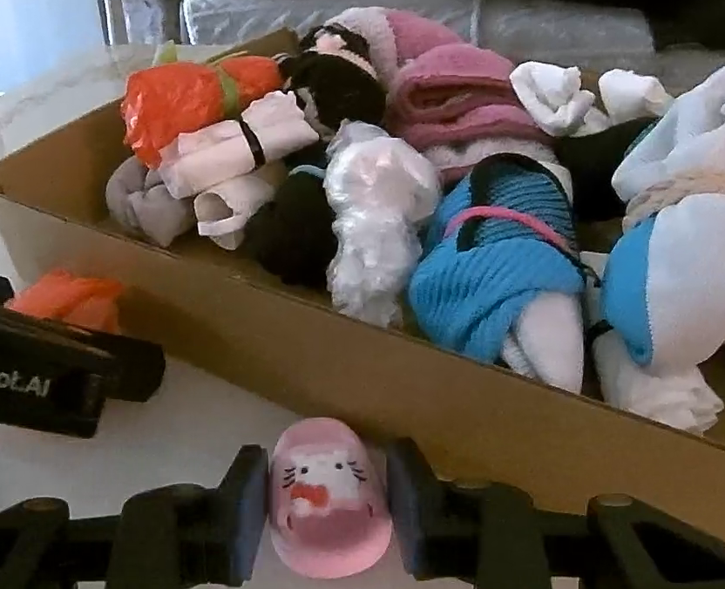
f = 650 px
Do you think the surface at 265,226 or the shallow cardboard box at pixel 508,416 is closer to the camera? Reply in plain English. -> Checking the surface at 265,226 against the shallow cardboard box at pixel 508,416, the one with less depth is the shallow cardboard box at pixel 508,416.
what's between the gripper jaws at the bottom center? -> a small pink cat-face slipper
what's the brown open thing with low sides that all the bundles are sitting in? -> It's a shallow cardboard box.
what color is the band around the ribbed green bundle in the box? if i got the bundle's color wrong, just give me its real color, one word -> Blue
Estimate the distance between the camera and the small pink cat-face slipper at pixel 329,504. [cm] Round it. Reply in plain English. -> The camera sees the small pink cat-face slipper at pixel 329,504 at a depth of 13 cm.
